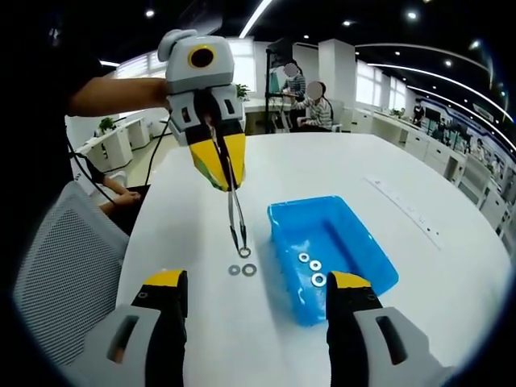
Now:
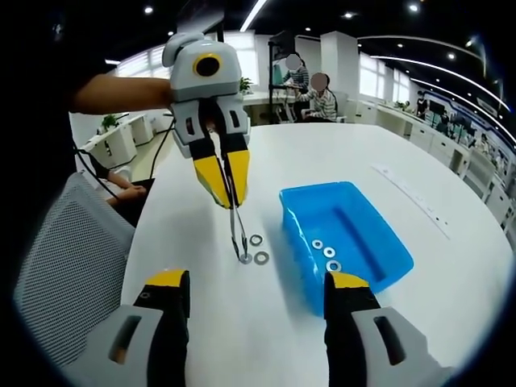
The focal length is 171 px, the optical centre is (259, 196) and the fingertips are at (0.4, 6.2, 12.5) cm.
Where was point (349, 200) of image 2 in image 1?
[337, 214]
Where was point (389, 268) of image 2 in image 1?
[375, 281]
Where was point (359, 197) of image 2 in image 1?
[348, 211]
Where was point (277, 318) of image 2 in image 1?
[265, 328]
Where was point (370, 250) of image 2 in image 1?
[356, 263]
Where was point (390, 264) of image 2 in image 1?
[375, 277]
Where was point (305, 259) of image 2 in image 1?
[292, 272]
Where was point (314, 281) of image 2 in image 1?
[299, 294]
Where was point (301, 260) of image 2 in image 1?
[288, 273]
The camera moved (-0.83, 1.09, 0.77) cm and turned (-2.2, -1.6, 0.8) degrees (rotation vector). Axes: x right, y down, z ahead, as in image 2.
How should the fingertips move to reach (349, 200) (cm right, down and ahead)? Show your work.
Same point in image 1: (337, 214)
Lens distortion: small
Without the rotation = (337, 214) rotated by (2.2, 1.6, -0.8) degrees = (343, 206)
Parallax in x = 343 − 349 = -6 px, too small to triangulate
Depth ≈ 24.5 cm
Right of the camera ≈ 14.4 cm
Down from the camera ≈ 0.5 cm
From the fingertips = (right, down, depth) − fingertips = (14.4, 0.5, 24.5) − (0.4, 6.2, 12.5) = (14.0, -5.7, 12.0) cm
Would the fingertips close on that exact spot? no
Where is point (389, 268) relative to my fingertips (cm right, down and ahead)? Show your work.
Same point in image 1: (375, 281)
Lens distortion: too large to triangulate
Depth ≈ 15.3 cm
Right of the camera ≈ 16.3 cm
Down from the camera ≈ 8.9 cm
From the fingertips = (right, down, depth) − fingertips = (16.3, 8.9, 15.3) − (0.4, 6.2, 12.5) = (15.9, 2.7, 2.8) cm
Would the fingertips close on that exact spot? no
